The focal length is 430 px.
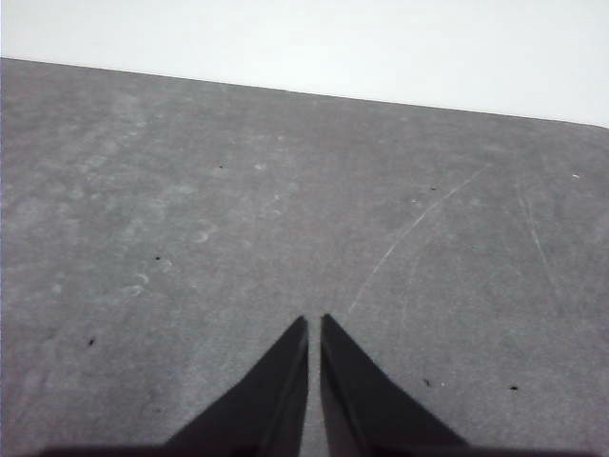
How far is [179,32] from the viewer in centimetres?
64.2

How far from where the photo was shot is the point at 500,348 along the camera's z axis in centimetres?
28.2

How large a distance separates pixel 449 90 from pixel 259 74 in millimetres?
299

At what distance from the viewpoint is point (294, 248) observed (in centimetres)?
34.7

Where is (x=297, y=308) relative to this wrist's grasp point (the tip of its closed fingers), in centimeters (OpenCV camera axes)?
(-1.1, 2.6, 16.8)

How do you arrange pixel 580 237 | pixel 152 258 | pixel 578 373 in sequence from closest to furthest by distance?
1. pixel 578 373
2. pixel 152 258
3. pixel 580 237

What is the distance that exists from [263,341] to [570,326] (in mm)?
220

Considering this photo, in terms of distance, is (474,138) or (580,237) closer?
(580,237)

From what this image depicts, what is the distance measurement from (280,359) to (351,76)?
636mm

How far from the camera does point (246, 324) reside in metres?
0.28

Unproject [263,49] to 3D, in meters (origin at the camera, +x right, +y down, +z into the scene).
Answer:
(-0.074, -0.269, 0.652)

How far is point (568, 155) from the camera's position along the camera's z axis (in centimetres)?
59.3

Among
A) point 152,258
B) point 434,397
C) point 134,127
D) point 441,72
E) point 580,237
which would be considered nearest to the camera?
point 434,397

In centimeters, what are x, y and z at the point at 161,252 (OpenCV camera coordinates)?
(-11.3, 1.9, 32.3)

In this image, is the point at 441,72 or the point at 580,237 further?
the point at 441,72

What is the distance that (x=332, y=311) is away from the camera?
292 millimetres

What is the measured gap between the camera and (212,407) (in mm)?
77

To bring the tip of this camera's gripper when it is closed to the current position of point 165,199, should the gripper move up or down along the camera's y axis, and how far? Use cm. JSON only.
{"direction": "up", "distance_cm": 5.4}

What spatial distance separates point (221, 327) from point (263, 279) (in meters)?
0.05

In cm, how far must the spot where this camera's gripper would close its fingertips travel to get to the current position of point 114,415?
15.0

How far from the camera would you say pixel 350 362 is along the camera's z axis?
0.09 m

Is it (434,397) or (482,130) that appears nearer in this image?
(434,397)

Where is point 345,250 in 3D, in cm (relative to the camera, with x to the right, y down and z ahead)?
(2.8, 1.9, 35.2)

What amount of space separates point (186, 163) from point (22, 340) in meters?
0.24

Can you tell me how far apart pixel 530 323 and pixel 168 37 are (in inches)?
24.15

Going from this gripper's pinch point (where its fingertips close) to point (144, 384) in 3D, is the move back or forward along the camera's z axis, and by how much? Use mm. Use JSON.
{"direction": "forward", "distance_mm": 108}

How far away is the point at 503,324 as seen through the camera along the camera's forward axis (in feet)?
0.99
